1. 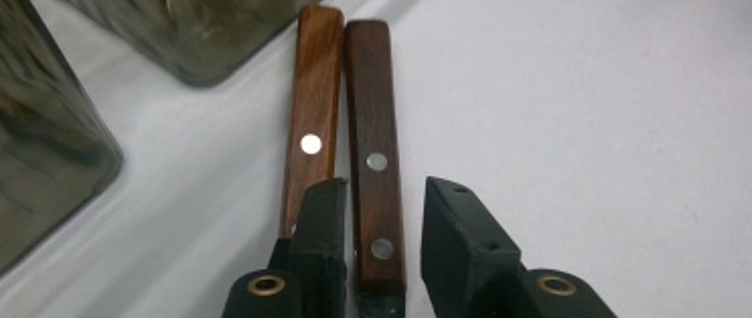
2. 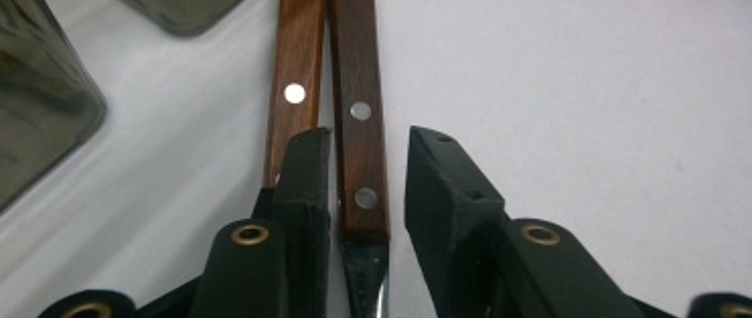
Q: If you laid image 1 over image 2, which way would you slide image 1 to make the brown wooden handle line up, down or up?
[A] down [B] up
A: [B]
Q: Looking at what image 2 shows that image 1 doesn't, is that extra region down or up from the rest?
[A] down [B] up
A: [A]
